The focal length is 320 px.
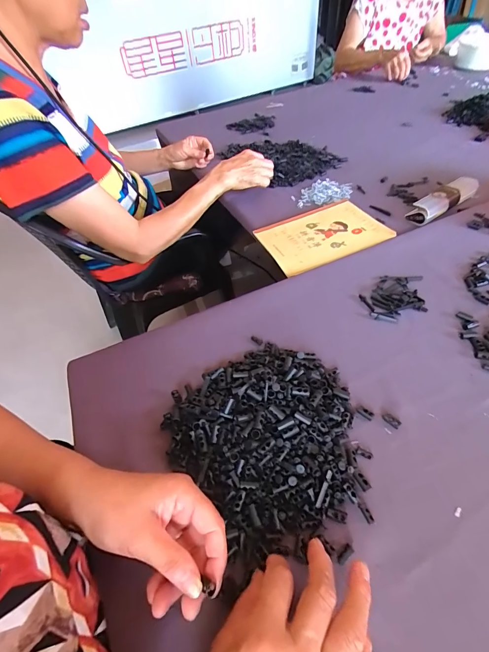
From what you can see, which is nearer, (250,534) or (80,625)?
(80,625)

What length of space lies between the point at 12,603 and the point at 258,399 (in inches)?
9.23

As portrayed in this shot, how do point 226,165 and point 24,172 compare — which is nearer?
point 24,172

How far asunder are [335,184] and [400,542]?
0.667m

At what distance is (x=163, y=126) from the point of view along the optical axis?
1.789 m

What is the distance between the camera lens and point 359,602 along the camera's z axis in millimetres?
214

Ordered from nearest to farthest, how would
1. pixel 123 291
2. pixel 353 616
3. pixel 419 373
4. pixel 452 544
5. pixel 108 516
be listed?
pixel 353 616 → pixel 108 516 → pixel 452 544 → pixel 419 373 → pixel 123 291

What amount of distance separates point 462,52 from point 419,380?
63.66 inches

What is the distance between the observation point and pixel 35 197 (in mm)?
522

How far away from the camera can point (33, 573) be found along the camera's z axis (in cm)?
19.2

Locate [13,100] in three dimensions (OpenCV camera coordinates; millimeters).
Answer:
(-329, -319, 450)

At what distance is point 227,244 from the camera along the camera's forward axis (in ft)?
2.488

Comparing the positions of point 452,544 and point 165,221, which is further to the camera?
point 165,221

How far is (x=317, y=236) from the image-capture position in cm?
57.6

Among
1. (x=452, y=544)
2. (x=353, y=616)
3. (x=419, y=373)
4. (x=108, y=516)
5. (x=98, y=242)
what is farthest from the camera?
(x=98, y=242)

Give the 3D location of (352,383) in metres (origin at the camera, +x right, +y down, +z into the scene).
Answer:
(0.129, 0.069, 0.379)

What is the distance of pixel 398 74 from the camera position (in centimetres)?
116.7

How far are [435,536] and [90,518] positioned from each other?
0.955 ft

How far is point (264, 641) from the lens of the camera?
189 mm

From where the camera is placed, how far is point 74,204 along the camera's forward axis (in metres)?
0.511

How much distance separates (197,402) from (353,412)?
0.569 ft

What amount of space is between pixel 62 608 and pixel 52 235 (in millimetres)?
533

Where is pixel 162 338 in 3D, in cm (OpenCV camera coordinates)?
(-11.2, 1.7, 43.2)
